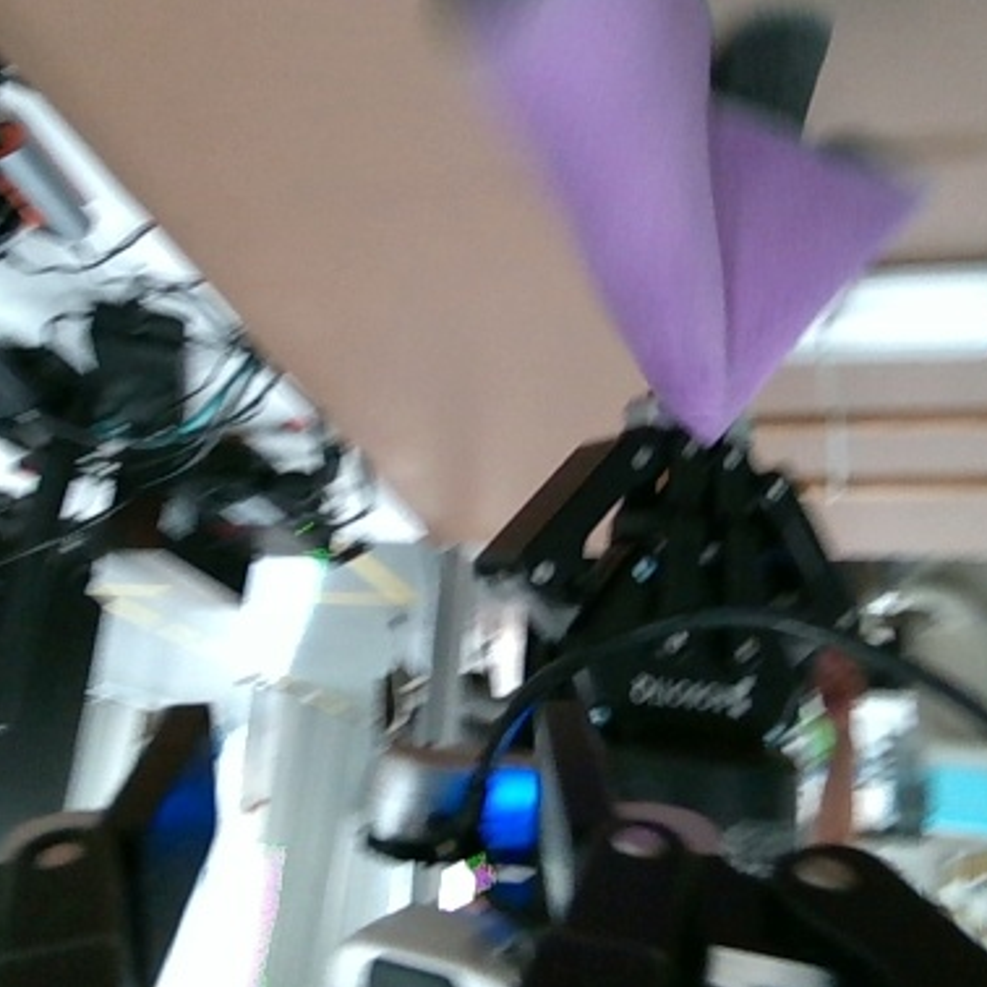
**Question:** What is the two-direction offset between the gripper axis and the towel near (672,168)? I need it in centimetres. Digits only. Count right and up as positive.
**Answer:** [7.6, 10.4]

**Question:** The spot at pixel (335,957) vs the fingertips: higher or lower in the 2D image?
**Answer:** lower

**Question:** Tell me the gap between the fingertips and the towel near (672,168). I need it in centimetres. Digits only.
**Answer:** 18.4

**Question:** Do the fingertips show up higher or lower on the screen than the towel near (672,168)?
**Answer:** lower

